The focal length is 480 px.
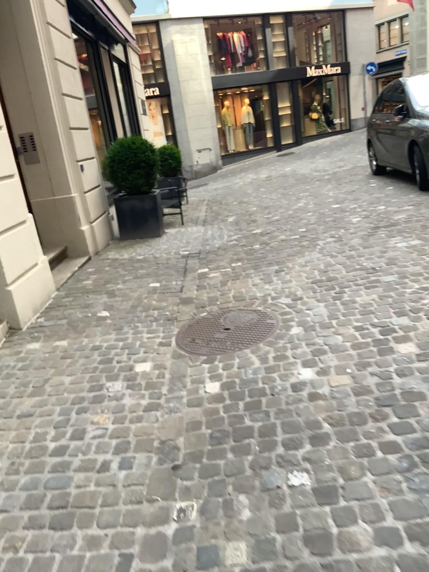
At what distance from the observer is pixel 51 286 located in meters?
4.26

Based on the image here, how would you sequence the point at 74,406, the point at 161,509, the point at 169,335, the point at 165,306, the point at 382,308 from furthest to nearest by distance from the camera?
the point at 165,306 → the point at 169,335 → the point at 382,308 → the point at 74,406 → the point at 161,509

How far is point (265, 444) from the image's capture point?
6.71 feet

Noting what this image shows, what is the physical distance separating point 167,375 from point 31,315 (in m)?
1.52

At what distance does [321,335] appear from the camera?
285 cm

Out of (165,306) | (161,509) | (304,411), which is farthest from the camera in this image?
(165,306)

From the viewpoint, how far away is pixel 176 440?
2.19 meters

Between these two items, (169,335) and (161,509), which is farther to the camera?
(169,335)

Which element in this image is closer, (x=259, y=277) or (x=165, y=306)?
(x=165, y=306)

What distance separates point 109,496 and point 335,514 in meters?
0.88

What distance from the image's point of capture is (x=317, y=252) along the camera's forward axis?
4.37m

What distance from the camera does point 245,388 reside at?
2.49 meters

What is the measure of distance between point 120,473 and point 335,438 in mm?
910

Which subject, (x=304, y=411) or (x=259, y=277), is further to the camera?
(x=259, y=277)

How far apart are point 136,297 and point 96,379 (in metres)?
1.39

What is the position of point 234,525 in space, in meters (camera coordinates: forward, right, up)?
(1.68, 0.07, -0.86)

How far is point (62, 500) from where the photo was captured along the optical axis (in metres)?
1.91

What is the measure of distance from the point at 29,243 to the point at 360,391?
2.80 meters

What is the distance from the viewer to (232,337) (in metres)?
3.10

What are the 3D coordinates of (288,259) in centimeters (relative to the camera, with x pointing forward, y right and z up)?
(438, 68, 19)

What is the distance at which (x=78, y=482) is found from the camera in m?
2.00

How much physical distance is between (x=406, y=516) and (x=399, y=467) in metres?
0.23

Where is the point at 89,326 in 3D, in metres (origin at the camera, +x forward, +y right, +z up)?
(3.59, -0.93, -0.35)
